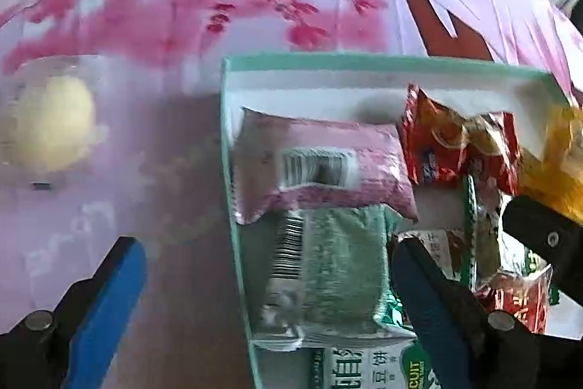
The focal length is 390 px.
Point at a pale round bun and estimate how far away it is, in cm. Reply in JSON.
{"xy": [53, 113], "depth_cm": 17.0}
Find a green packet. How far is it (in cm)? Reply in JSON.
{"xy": [392, 374], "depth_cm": 14.5}
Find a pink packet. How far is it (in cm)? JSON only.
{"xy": [287, 161], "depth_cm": 17.9}
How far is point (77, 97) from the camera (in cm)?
18.4
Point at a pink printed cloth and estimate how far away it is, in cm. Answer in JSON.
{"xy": [172, 377], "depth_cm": 15.6}
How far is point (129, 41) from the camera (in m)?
0.246
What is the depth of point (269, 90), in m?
0.239
